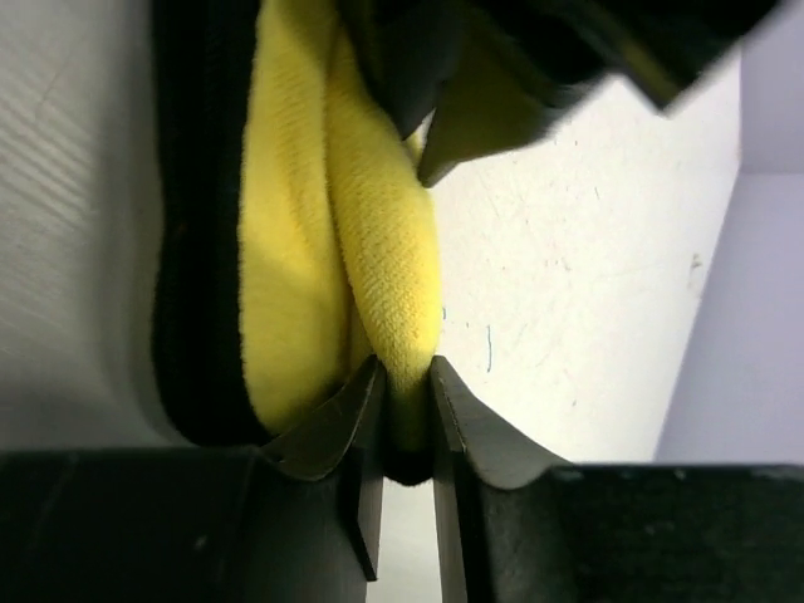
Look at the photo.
you're the gripper. is the yellow towel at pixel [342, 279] less than 2 centimetres from your fingertips? Return JSON.
Answer: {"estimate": false}
